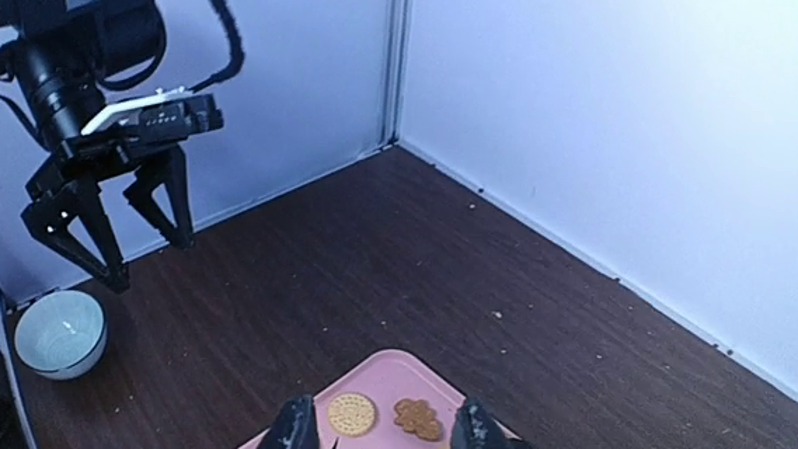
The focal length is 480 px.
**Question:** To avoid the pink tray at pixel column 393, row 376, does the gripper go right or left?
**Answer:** left

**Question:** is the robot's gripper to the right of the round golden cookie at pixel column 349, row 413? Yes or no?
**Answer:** yes

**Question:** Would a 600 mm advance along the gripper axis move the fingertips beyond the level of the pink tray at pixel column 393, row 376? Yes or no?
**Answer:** yes

